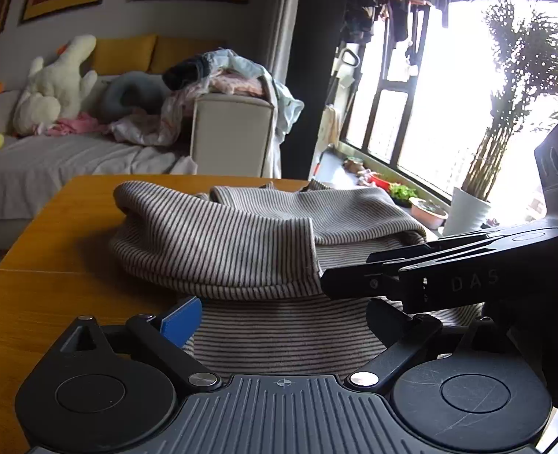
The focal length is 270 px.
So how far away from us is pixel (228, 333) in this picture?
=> 6.7 in.
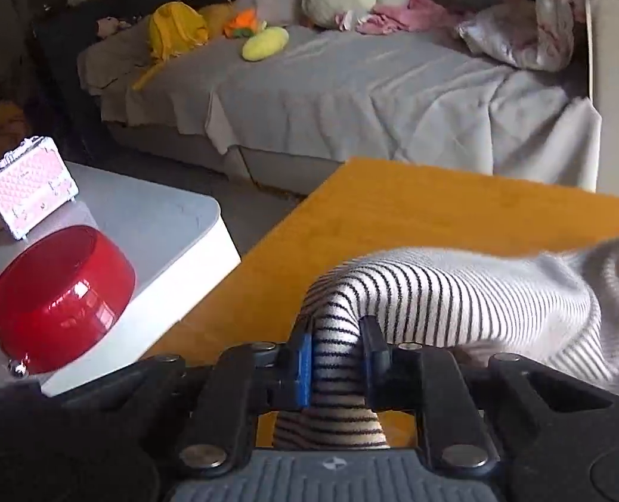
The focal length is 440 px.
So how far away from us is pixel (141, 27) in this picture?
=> 78.1 in.
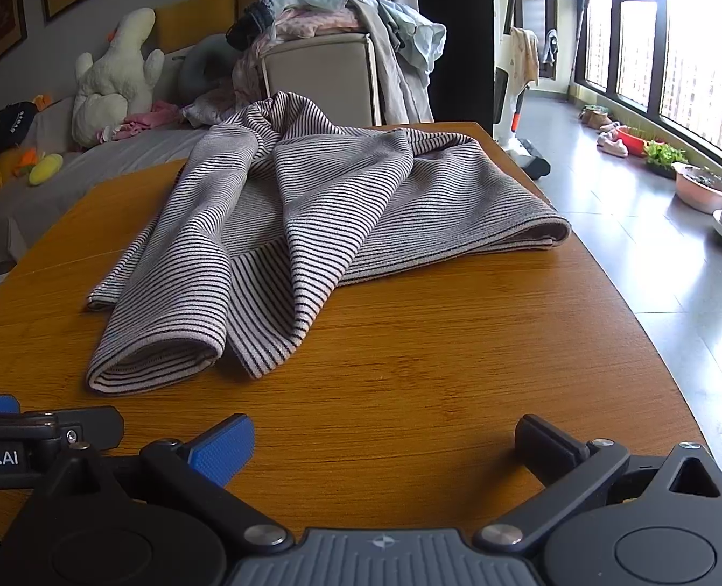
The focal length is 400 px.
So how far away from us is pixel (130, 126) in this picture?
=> 47.7 in.
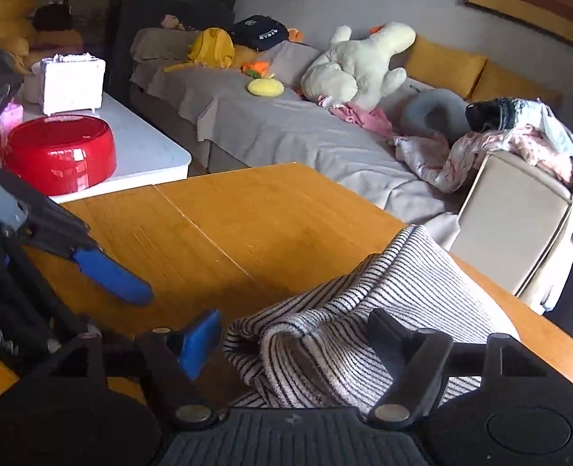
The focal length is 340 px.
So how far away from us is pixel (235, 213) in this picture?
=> 14.4 in.
